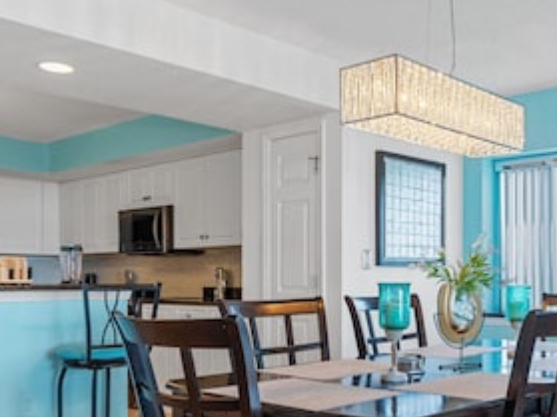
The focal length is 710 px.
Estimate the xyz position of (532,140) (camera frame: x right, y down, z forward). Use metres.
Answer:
(1.79, -0.48, 4.88)

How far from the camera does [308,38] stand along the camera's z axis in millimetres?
4138

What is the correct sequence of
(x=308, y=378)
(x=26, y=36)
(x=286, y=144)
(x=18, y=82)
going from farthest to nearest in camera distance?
(x=286, y=144) > (x=18, y=82) > (x=26, y=36) > (x=308, y=378)

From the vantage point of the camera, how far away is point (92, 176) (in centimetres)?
741

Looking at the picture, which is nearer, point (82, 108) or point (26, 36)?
point (26, 36)

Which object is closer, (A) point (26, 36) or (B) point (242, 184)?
(A) point (26, 36)

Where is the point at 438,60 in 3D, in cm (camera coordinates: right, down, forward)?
(99, -90, 437)

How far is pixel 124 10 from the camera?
140 inches

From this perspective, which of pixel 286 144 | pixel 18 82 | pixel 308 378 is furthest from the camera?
pixel 286 144

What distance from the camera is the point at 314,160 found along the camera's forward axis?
4.73 meters

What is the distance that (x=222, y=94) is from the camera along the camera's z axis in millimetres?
4242

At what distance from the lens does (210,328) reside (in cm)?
148

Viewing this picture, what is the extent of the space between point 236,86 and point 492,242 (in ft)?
7.72

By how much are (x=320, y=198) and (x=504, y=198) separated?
152cm

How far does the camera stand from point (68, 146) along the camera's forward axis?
7.14 m

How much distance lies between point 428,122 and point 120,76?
1.91 m

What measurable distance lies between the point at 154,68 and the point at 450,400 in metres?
2.57

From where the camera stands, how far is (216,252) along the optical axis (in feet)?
21.3

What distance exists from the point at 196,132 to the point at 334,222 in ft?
5.38

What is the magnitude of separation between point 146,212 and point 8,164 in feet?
5.01

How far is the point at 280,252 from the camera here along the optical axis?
16.2 ft

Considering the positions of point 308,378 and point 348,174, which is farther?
point 348,174

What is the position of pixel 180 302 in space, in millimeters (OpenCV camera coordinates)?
(-779, 777, 5952)
